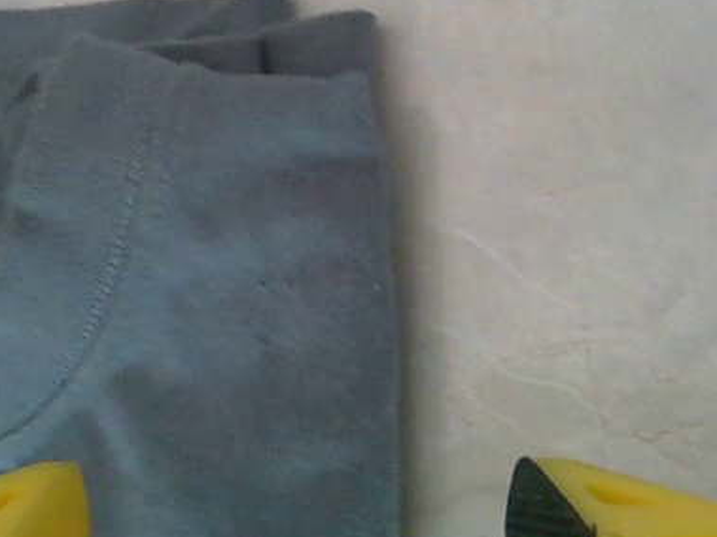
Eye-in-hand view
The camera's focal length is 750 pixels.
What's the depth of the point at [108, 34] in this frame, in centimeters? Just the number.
19

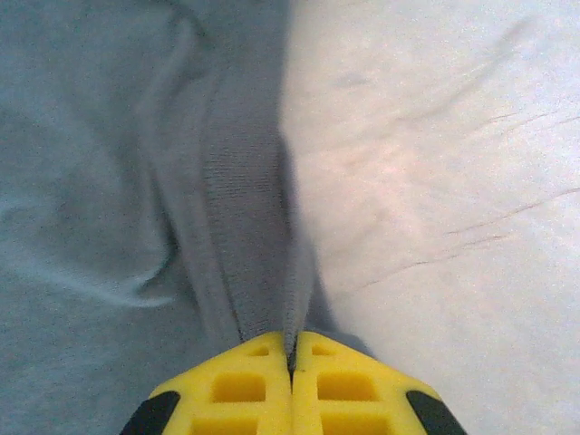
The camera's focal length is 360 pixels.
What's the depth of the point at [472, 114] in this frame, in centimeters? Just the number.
14

